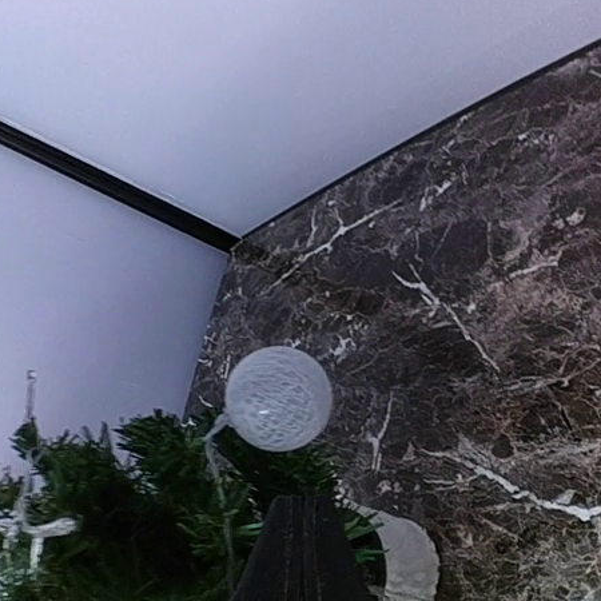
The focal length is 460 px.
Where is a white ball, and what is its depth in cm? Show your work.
Location: (278, 399)
Opposite edges: (225, 398), (331, 398)
Size in pixels = 331 - 225 = 106 px
True size ~ 4.9 cm
Distance from the camera = focal length * true size / size in pixels = 460 * 4.9 / 106 = 21.3 cm
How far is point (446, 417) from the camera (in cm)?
32.4
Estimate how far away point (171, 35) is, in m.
0.474
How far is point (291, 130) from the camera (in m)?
0.592
